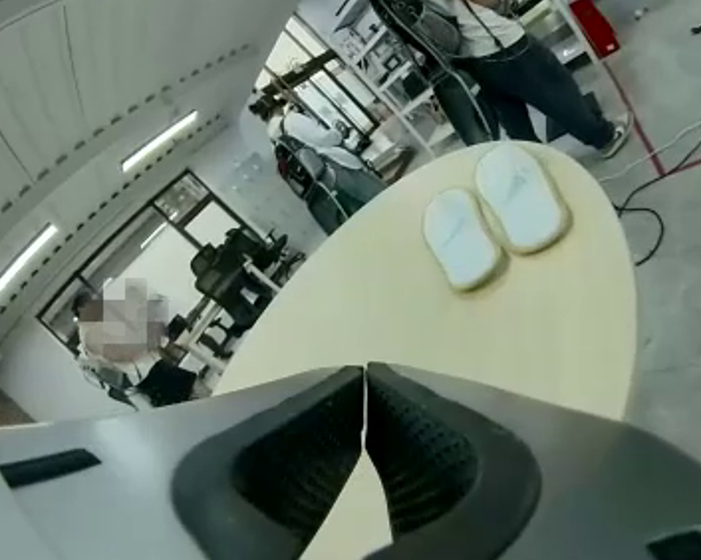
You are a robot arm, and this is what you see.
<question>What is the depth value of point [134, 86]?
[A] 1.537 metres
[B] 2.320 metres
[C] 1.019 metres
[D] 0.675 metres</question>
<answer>[B]</answer>
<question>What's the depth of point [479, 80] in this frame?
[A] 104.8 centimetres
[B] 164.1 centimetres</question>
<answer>[A]</answer>
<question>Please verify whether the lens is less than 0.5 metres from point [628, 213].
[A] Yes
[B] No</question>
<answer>[B]</answer>
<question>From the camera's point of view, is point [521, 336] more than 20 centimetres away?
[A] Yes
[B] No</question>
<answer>[A]</answer>
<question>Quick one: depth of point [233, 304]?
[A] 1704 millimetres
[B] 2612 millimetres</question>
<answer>[B]</answer>
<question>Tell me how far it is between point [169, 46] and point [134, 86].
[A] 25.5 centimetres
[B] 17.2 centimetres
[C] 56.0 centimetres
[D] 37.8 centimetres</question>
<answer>[C]</answer>
